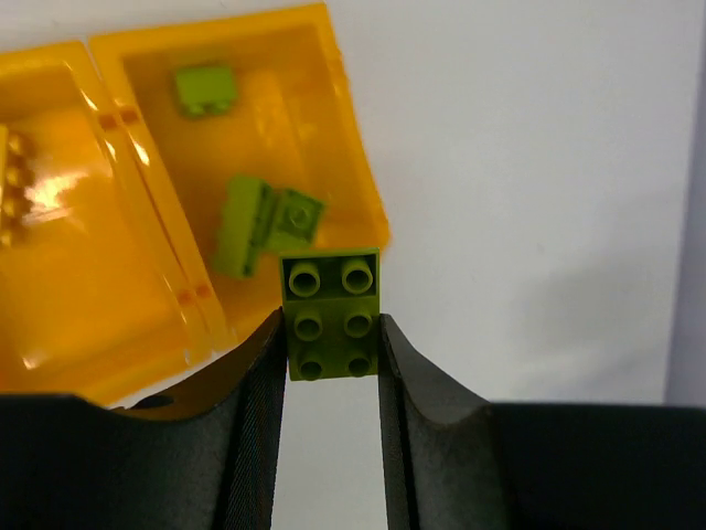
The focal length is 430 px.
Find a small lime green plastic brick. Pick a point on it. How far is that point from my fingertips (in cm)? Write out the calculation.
Where the fingertips would meet: pixel (334, 319), depth ≈ 14.9 cm
Small lime green plastic brick: pixel (329, 287), depth ≈ 13.5 cm
Ahead = object depth - fingertip depth = 13.5 - 14.9 = -1.4 cm
Right of the fingertips ≈ -0.1 cm
Down from the fingertips ≈ -1.1 cm
Distance = √(ahead² + right² + down²) = √((-1.4)² + (-0.1)² + (-1.1)²) = 1.8 cm
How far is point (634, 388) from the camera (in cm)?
58.2
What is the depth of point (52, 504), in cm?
3.9
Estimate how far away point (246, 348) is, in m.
0.108
